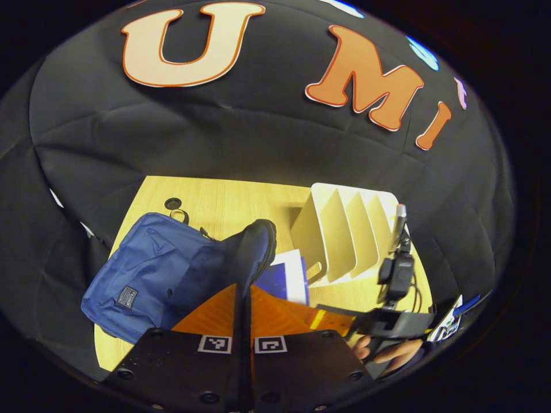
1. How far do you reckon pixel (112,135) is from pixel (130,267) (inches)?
16.9
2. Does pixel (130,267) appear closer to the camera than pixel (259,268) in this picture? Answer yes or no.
No
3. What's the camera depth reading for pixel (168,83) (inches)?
11.0
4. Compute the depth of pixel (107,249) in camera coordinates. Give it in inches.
24.6
